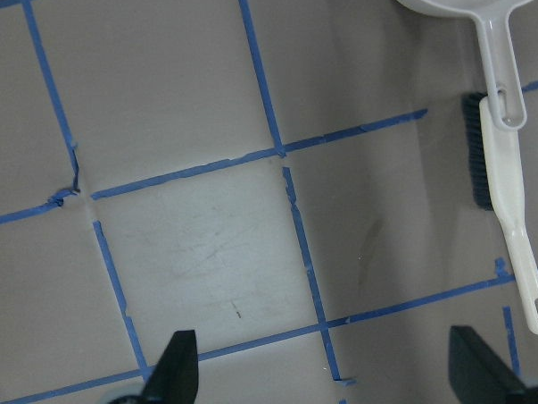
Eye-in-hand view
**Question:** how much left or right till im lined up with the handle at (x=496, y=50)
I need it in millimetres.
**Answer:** 205 right

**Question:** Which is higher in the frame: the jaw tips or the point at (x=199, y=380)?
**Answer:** the jaw tips

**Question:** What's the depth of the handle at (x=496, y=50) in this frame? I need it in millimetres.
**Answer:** 436

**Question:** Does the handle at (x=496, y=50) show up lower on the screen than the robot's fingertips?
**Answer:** no

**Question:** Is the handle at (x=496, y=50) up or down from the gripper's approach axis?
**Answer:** up

